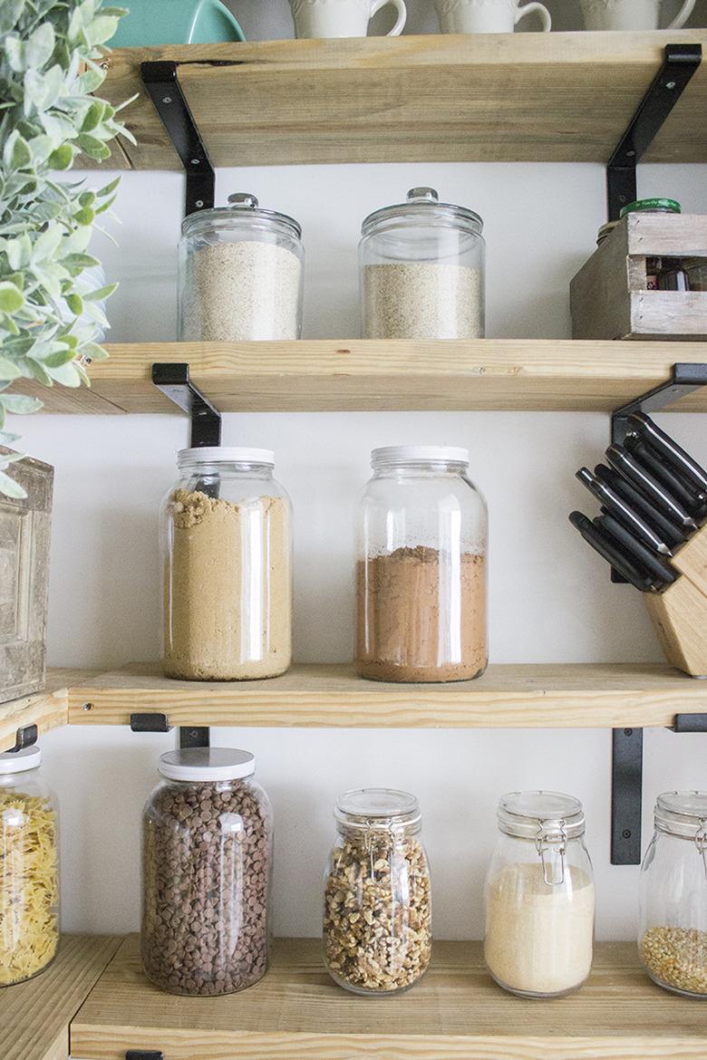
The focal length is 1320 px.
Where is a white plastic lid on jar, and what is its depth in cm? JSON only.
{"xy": [207, 765], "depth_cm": 151.1}
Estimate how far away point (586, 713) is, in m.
1.427
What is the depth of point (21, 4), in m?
1.069
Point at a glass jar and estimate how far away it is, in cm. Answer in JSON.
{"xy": [207, 874], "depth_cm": 148.1}
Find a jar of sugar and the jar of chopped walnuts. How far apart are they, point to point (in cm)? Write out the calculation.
Jar of sugar: at (538, 897), depth ≈ 147.6 cm
Jar of chopped walnuts: at (376, 893), depth ≈ 147.5 cm
Offset across the image ≈ 18.1 cm
Depth offset = 147.6 - 147.5 = 0.1 cm
Straight-line distance = √(offset across the image² + depth offset²) = √(18.1² + 0.1²) = 18.1 cm
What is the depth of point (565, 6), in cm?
171.4
